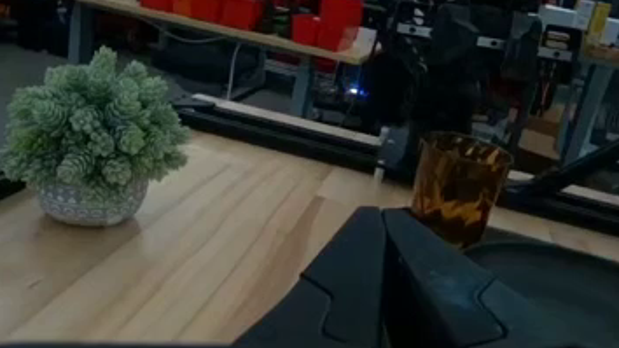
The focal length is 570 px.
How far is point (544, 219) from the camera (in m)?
0.709
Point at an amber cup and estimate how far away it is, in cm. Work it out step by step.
Pixel: (462, 165)
Endpoints: (416, 171), (493, 203)
Size in pixels = sqrt((493 - 416)**2 + (203 - 171)**2) = 83 px
True size ~ 8.0 cm
Depth = focal length * true size / size in pixels = 570 * 8.0 / 83 = 54.9 cm
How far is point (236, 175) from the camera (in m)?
0.658
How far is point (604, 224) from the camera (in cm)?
70.7
